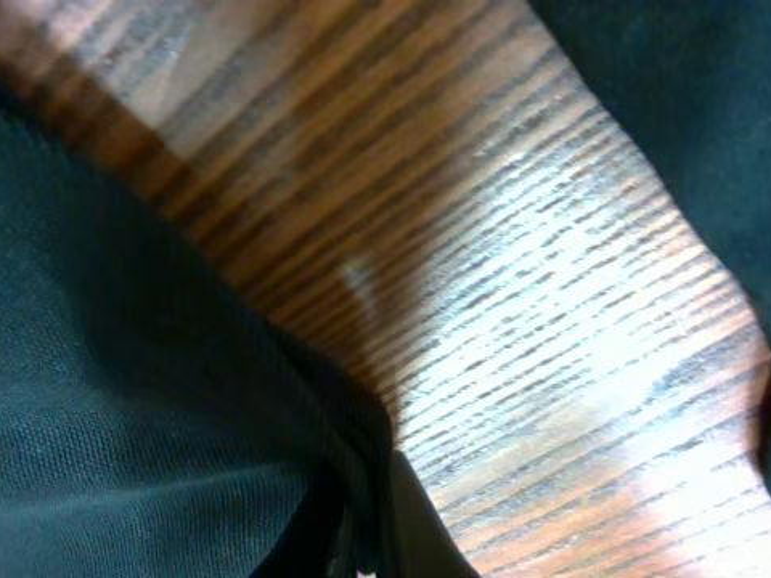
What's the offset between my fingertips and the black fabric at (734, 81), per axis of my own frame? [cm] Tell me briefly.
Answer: 4.4cm right, 6.8cm up and 0.5cm back.
